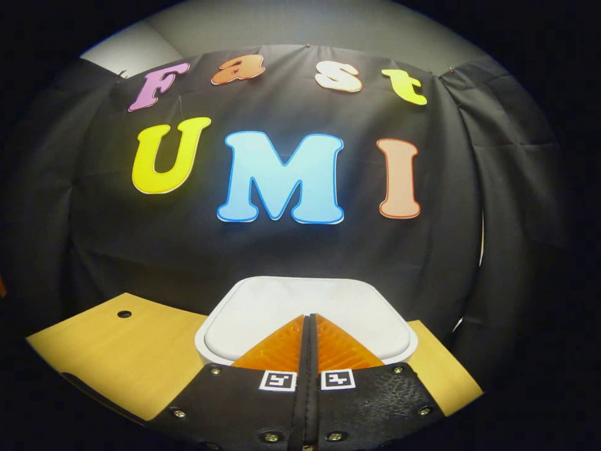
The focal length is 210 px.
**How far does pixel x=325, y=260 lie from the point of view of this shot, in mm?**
553

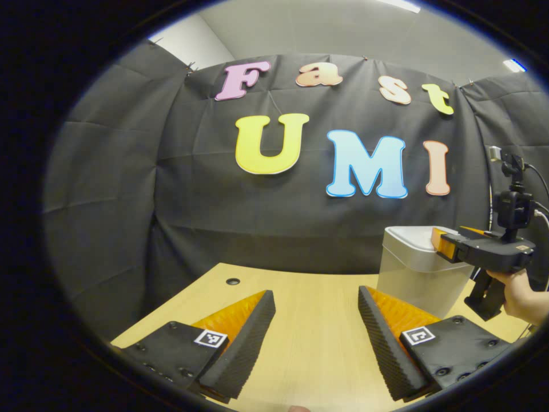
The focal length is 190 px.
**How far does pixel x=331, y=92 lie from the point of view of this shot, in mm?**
698

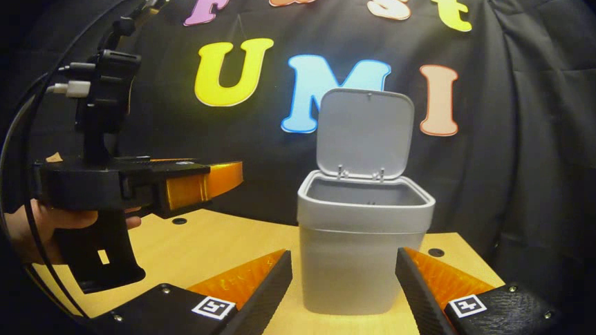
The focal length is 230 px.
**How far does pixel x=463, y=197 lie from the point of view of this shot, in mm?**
646

